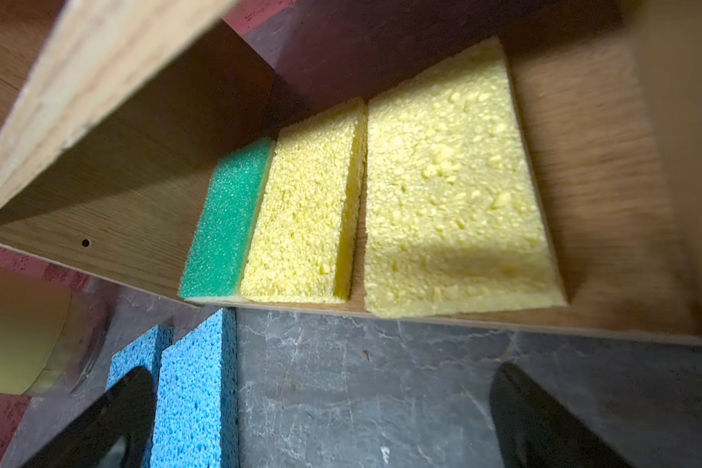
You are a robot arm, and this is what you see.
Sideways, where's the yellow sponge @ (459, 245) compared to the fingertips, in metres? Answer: 0.059 m right.
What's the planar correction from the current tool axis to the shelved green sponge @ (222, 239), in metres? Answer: 0.066 m left, 0.058 m down.
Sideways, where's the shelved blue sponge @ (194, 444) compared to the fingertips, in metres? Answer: 0.075 m left.
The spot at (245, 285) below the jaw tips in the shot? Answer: No.
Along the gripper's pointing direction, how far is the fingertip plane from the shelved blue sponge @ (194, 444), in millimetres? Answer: About 67 mm.
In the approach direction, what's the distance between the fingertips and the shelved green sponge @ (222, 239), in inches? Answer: About 5.9 in.
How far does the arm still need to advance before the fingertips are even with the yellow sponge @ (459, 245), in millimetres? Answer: About 53 mm.
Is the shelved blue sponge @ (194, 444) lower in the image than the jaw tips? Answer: Yes.
